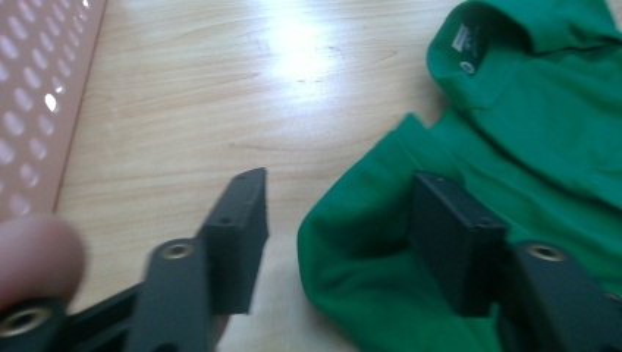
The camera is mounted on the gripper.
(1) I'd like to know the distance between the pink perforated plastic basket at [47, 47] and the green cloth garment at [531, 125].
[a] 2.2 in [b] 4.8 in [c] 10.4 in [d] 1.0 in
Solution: [c]
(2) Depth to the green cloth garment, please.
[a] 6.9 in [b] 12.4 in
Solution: [a]
